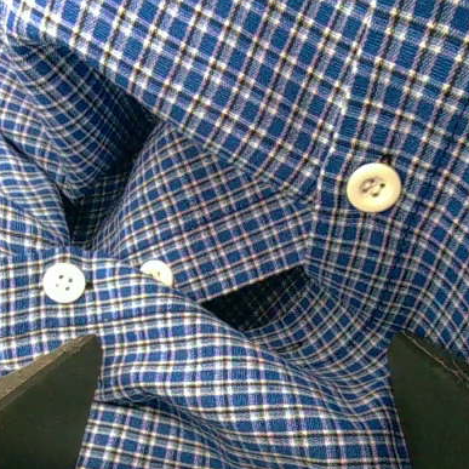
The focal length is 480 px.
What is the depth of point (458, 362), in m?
0.112
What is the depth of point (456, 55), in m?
0.104
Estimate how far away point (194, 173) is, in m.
0.154
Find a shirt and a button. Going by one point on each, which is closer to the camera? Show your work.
Shirt: pixel (241, 106), depth ~ 12.1 cm
Button: pixel (63, 281), depth ~ 15.4 cm
Depths: 12.1 < 15.4
Closer to the camera: shirt
